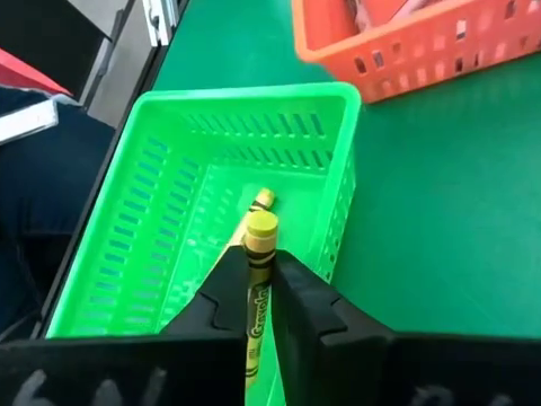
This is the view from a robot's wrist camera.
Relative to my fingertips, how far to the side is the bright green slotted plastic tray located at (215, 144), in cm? Left 1.6 centimeters.
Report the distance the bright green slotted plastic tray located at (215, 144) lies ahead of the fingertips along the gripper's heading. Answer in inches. 4.0 inches.
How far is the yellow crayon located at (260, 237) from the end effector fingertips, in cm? 1.4 centimeters.
